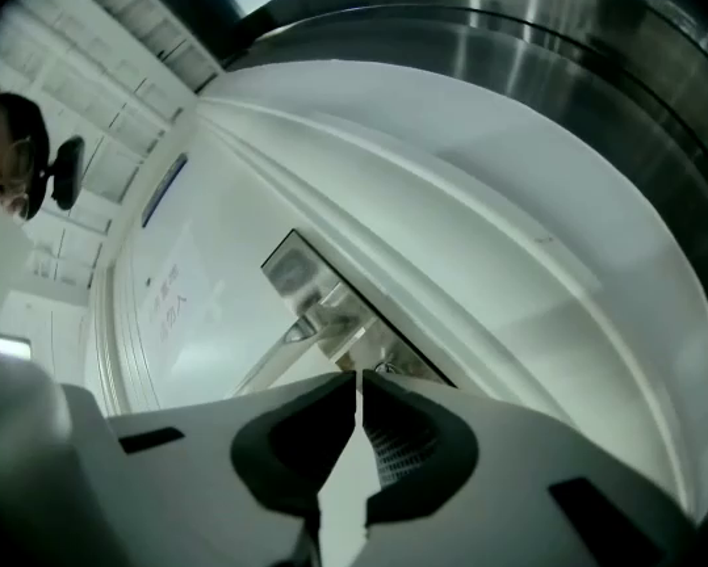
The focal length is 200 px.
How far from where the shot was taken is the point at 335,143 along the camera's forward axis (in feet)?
0.599

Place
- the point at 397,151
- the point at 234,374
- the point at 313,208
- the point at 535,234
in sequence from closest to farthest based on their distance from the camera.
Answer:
the point at 535,234 → the point at 397,151 → the point at 313,208 → the point at 234,374

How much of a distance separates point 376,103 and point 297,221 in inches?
7.49

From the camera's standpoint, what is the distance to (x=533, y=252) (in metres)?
0.106

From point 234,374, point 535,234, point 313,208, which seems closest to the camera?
point 535,234

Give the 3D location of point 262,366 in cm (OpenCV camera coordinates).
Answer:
(-7.8, 7.1, 15.5)

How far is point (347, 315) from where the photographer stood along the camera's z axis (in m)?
0.191

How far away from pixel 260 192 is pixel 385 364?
0.987ft

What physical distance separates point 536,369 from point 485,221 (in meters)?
0.114

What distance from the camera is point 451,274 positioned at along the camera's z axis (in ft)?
0.443

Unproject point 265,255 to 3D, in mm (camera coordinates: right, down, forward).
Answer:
(-118, -37, 252)

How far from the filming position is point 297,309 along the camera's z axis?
21.6 centimetres

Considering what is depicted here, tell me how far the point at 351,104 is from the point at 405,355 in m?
0.318

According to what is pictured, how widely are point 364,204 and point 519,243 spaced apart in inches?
5.01

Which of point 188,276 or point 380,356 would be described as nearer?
point 380,356

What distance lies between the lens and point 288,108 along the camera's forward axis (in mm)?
235

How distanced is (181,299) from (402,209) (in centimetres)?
40.7

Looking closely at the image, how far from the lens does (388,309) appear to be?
183 mm

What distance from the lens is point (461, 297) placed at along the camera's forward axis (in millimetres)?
132

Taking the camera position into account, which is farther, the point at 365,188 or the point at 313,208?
the point at 313,208

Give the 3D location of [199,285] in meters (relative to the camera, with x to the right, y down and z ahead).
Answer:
(-0.268, 0.005, 0.295)

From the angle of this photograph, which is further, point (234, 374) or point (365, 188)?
point (234, 374)

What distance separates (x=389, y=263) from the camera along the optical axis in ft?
0.527
